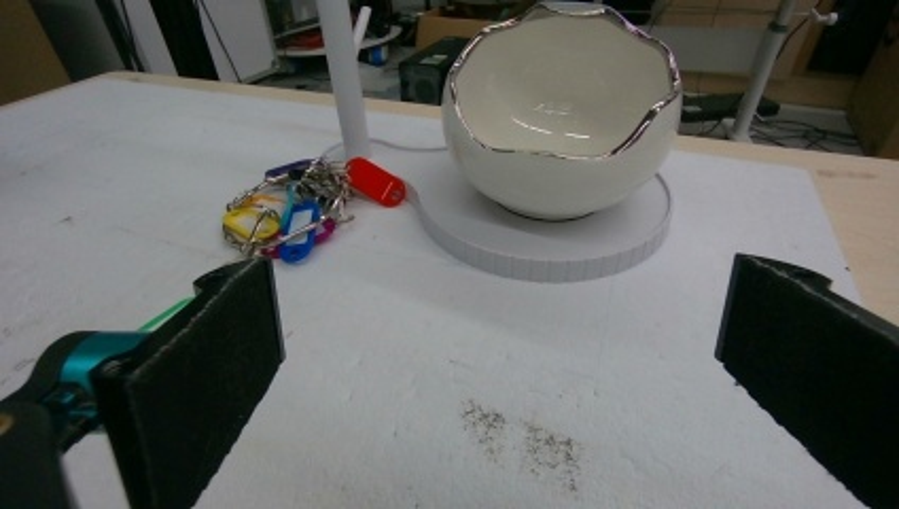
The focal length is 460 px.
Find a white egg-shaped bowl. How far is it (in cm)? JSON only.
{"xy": [560, 111], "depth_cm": 31.2}
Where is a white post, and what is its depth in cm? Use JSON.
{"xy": [336, 24], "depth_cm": 30.0}
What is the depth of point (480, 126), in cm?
29.7
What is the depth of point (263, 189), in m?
0.34
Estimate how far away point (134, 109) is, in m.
0.50
